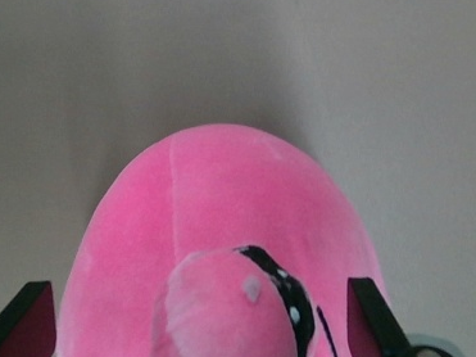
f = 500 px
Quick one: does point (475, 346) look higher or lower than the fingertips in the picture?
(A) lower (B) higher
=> A
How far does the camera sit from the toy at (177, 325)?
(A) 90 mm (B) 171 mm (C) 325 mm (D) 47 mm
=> B
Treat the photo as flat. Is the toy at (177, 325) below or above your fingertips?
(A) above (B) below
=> B
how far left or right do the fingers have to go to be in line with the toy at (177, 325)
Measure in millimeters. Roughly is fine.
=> left by 9 mm
